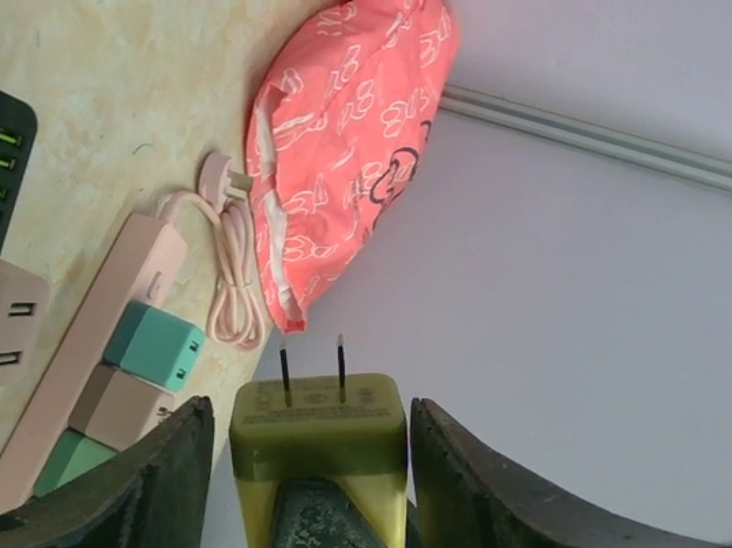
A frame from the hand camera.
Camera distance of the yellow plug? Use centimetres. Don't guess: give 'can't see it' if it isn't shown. 13.0 cm
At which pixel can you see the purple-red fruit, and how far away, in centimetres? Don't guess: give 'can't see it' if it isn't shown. can't see it
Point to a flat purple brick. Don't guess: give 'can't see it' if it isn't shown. can't see it
